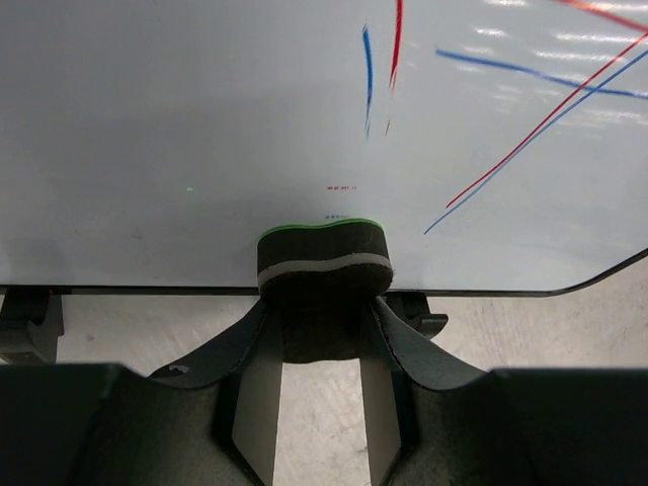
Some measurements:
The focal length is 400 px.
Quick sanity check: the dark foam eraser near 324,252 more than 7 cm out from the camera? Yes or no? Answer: yes
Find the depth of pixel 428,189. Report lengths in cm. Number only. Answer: 11
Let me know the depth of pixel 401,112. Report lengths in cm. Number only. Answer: 9
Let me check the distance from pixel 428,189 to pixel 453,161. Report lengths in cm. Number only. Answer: 1
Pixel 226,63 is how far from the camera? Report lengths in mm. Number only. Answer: 78
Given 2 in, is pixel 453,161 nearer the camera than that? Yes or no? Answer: no
